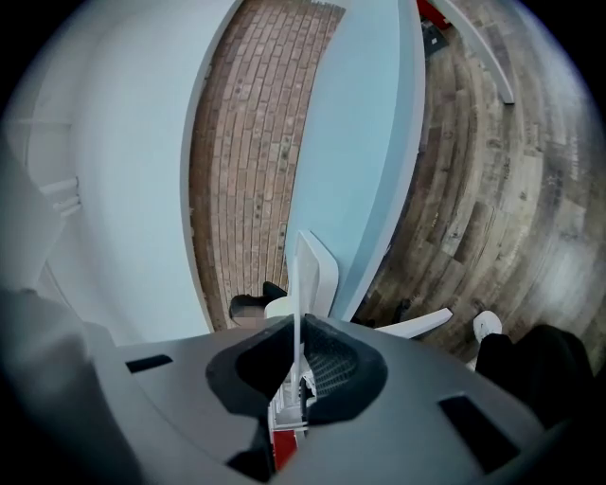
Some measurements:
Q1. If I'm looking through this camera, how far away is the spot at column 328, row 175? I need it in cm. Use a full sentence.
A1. The range from the camera to the spot at column 328, row 175 is 29 centimeters.

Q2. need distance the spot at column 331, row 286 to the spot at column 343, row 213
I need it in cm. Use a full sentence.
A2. The actual distance between the spot at column 331, row 286 and the spot at column 343, row 213 is close to 11 centimeters.

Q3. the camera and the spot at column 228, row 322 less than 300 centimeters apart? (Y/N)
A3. Y.

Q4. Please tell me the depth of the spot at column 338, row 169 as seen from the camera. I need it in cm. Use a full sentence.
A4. The distance from the camera to the spot at column 338, row 169 is 24 centimeters.

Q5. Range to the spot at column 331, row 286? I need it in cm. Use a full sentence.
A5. From the viewpoint of this photo, the spot at column 331, row 286 is 19 centimeters away.

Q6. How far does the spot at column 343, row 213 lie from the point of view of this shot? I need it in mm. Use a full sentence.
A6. In camera coordinates, the spot at column 343, row 213 has a depth of 212 millimeters.

